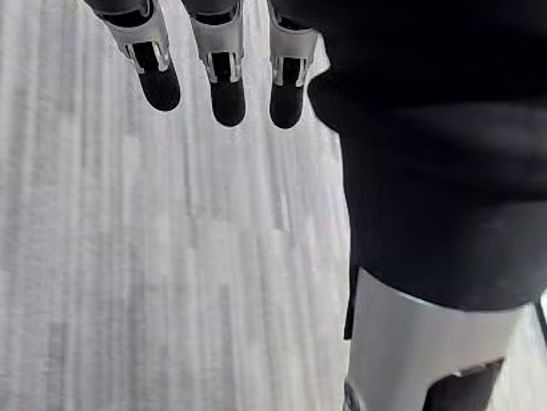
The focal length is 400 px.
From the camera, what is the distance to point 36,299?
0.529 meters

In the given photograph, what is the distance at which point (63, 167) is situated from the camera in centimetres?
59.1

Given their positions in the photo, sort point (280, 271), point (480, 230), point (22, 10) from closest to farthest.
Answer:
point (480, 230) < point (22, 10) < point (280, 271)

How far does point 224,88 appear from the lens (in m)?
0.178

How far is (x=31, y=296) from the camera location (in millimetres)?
527

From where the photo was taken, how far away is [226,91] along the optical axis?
0.589 ft

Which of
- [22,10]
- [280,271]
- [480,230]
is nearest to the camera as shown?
[480,230]

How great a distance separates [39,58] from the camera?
1.974 feet

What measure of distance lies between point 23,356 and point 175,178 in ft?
1.087

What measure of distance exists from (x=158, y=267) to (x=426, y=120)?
64.1cm

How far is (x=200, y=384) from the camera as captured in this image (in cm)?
65.8

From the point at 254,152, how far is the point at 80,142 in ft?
1.127

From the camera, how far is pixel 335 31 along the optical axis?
6.4 cm

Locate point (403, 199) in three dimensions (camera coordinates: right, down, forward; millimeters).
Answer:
(24, -1, 73)

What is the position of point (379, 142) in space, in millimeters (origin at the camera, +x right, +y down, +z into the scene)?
(18, -11, 67)

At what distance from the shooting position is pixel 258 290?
792 millimetres

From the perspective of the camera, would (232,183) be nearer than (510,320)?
No

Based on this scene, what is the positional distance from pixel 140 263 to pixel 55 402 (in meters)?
0.195

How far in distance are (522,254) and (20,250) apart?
0.581 m

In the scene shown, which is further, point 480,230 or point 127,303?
point 127,303

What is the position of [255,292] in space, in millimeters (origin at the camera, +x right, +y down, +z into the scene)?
(-34, 164, 788)

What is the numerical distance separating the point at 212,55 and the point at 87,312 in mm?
503

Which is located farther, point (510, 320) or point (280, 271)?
point (280, 271)
